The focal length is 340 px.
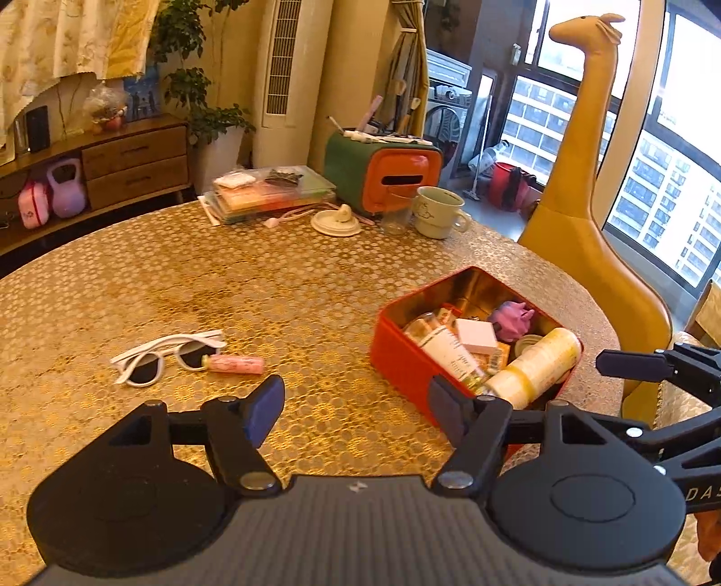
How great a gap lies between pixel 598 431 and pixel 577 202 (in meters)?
1.071

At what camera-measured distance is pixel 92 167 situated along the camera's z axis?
102.1cm

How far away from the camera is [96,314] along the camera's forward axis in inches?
12.98

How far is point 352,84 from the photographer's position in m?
1.490

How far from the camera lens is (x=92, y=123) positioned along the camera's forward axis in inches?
40.45

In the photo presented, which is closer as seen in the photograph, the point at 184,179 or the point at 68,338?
the point at 68,338

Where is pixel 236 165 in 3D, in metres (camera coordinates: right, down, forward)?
(-0.637, -0.714, 1.608)

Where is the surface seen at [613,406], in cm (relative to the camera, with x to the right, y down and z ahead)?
(34.5, 14.2, 33.9)

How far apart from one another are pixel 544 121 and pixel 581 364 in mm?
2787

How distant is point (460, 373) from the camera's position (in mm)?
276

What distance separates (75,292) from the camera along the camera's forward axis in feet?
1.143

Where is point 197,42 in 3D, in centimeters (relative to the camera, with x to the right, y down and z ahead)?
(-73.7, -119.6, 108.6)

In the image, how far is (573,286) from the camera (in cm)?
56.5

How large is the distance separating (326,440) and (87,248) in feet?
1.620

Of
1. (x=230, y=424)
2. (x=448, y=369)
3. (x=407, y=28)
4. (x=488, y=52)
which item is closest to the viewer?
(x=230, y=424)

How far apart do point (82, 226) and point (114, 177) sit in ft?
0.908

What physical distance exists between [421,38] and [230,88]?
983 mm

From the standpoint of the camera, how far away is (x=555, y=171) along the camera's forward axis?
0.890 meters

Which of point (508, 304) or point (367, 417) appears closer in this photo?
point (367, 417)

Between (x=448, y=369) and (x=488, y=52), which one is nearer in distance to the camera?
(x=448, y=369)

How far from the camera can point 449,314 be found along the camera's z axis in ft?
1.274

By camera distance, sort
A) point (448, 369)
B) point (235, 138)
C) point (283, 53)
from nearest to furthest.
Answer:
point (448, 369), point (283, 53), point (235, 138)

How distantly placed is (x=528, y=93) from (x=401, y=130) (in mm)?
1794
